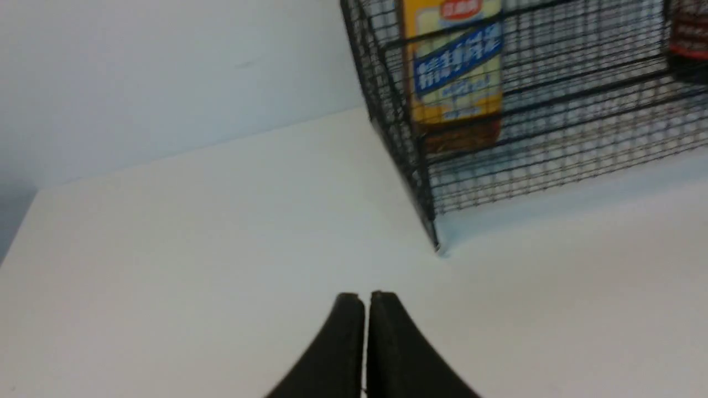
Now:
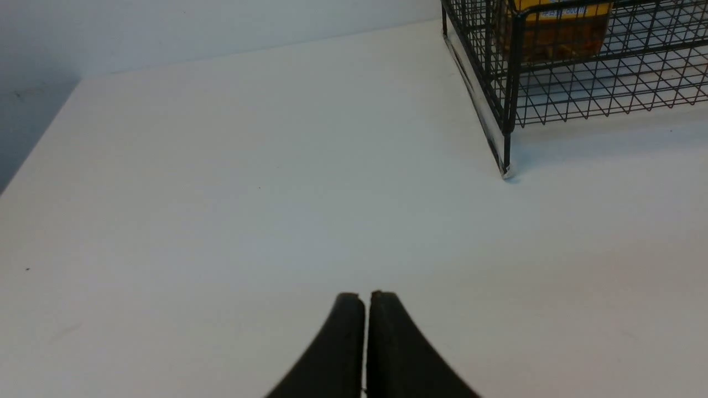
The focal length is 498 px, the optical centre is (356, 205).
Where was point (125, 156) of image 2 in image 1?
[86, 269]
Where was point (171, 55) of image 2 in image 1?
[123, 161]
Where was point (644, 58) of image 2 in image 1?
[539, 138]
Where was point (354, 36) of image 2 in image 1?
[292, 130]
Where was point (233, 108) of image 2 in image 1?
[185, 211]
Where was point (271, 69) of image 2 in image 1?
[219, 168]
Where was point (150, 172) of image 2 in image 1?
[111, 284]
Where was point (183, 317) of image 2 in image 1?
out of view
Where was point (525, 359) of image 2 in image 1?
out of view
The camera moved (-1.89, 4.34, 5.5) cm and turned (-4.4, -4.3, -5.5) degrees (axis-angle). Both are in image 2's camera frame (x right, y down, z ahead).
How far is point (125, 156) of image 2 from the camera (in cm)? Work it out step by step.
Same point in image 1: (86, 269)
Lens distortion: small
Without the rotation = (86, 269) rotated by (4.4, 4.3, 5.5) degrees = (131, 206)
Shift in y = 206 - 156 = 50 px
Pixels from centre = 206 - 205 = 1 px
Depth = (focal length * move down - pixels from centre * move ahead) / shift = (498 * 4.34 - 1 * 5.5) / 50 = (2161.32 - 5.5) / 50 = 2155.82 / 50 = 43.1 cm
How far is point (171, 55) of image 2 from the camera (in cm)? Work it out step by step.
Same point in image 1: (123, 161)
Lens distortion: small
Without the rotation = (123, 161) rotated by (4.4, 4.3, 5.5) degrees = (172, 104)
Shift in y = 104 - 55 = 49 px
Pixels from centre = 104 - 205 = -101 px
Depth = (focal length * move down - pixels from centre * move ahead) / shift = (498 * 4.34 - (-101) * 5.5) / 49 = (2161.32 - (-555.5)) / 49 = 2716.82 / 49 = 55.4 cm
